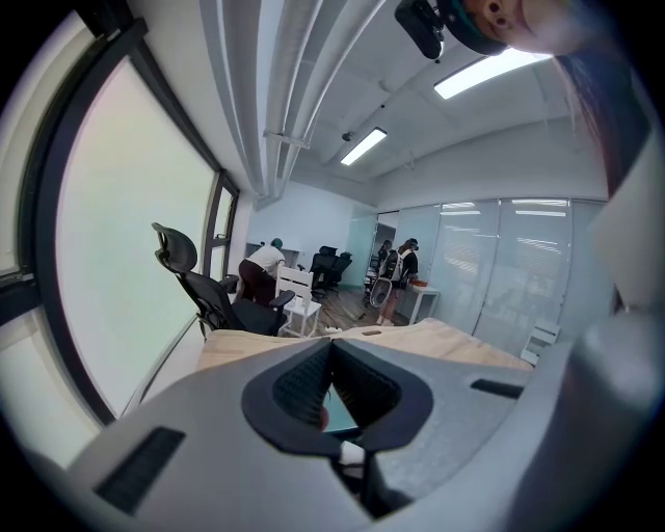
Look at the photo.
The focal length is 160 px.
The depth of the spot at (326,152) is 316 cm.
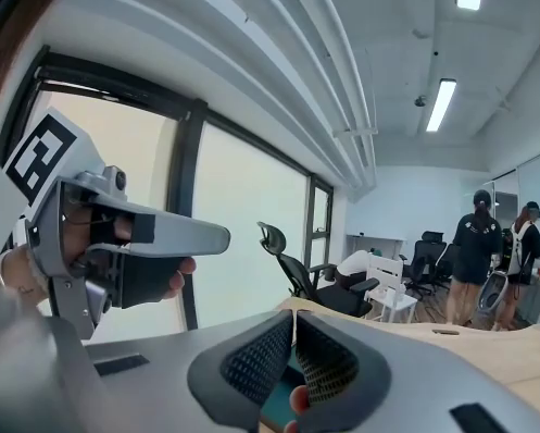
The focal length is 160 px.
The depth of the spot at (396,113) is 223 cm.
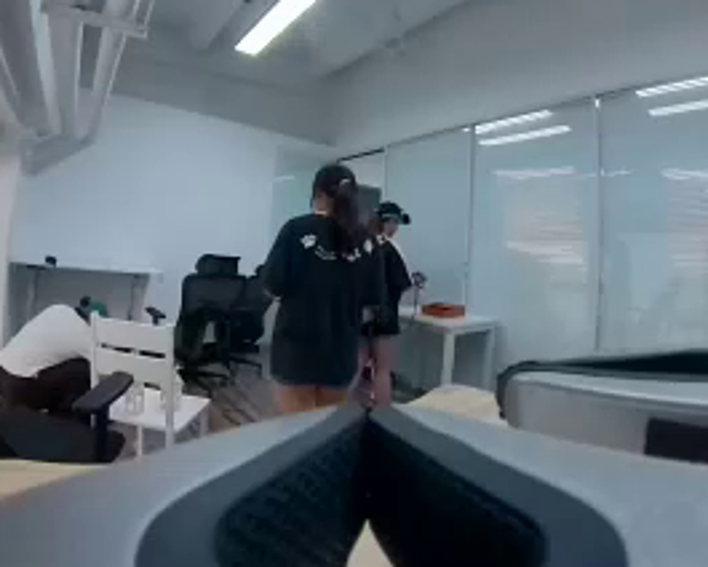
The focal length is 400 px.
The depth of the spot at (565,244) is 267 cm.
